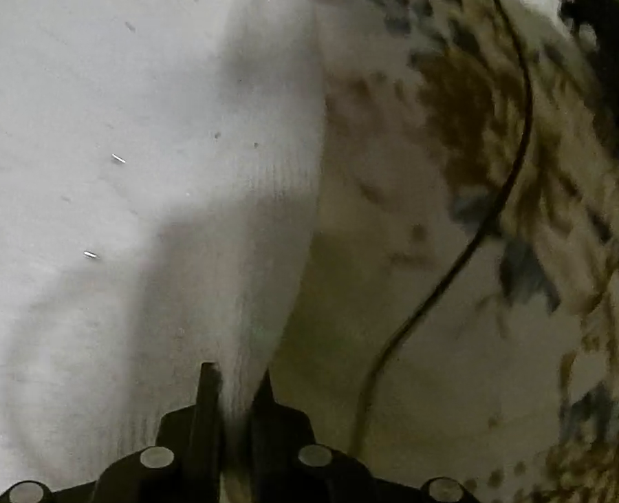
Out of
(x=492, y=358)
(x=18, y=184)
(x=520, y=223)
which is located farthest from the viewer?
(x=520, y=223)

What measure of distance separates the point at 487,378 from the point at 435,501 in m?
0.16

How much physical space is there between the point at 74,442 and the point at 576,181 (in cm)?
35.3

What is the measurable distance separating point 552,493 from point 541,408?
0.06 meters

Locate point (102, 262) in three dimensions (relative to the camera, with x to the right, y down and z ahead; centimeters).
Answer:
(-8.1, 0.4, 15.1)

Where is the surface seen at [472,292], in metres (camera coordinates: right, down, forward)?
(0.087, 0.021, 0.212)

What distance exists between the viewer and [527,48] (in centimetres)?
31.3

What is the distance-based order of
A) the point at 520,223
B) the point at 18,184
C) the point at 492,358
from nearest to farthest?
the point at 18,184 → the point at 492,358 → the point at 520,223

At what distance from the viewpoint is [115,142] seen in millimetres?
166

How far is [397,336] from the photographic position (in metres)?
0.19

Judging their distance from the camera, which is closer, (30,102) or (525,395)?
(30,102)

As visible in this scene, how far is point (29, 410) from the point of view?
125 mm

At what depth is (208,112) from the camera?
179mm

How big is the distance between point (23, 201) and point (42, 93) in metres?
0.06

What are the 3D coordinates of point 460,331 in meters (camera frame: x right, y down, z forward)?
(0.079, 0.040, 0.204)

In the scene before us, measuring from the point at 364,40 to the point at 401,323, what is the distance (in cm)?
17.2

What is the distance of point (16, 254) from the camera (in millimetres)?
141

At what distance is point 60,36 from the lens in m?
0.17

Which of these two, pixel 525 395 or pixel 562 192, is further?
pixel 562 192

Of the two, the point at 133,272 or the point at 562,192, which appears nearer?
the point at 133,272

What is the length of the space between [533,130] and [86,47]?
29.6 centimetres

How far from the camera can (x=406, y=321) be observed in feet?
0.64

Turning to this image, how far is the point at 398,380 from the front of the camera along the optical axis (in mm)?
186
